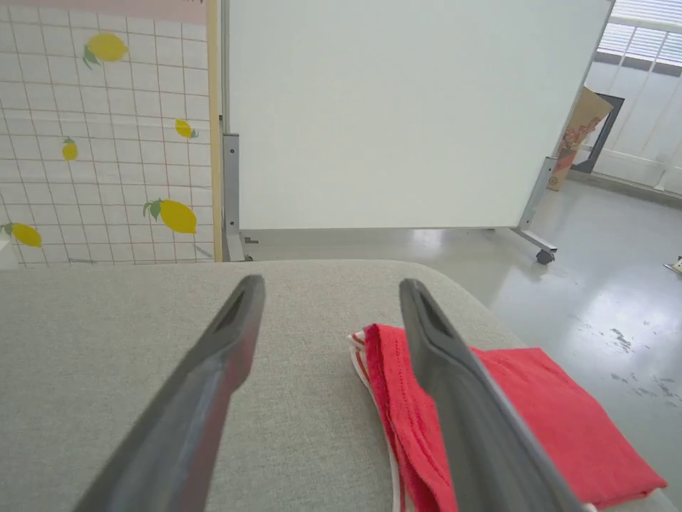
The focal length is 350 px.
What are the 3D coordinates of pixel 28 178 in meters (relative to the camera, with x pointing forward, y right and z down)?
(0.699, -0.674, -0.168)

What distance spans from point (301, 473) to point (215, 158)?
750 millimetres

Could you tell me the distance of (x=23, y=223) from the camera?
2.426 ft

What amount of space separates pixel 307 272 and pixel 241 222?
0.740m

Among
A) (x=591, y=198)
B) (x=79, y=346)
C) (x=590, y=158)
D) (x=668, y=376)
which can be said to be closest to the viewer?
(x=79, y=346)

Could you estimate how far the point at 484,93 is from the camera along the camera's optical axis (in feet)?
3.770

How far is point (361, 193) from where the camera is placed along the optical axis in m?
1.187

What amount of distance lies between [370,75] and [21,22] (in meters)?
0.801

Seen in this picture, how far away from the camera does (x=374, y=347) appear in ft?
0.851

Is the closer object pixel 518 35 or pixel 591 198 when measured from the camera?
pixel 518 35

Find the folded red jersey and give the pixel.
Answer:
(525, 404)

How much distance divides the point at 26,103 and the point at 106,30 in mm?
217

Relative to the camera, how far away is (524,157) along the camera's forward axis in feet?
4.371

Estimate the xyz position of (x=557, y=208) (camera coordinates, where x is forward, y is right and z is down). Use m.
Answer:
(2.021, 1.213, -0.269)

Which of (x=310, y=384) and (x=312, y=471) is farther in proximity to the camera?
(x=310, y=384)

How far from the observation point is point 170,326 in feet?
0.984

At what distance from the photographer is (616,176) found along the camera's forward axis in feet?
9.184

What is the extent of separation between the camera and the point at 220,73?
2.601ft
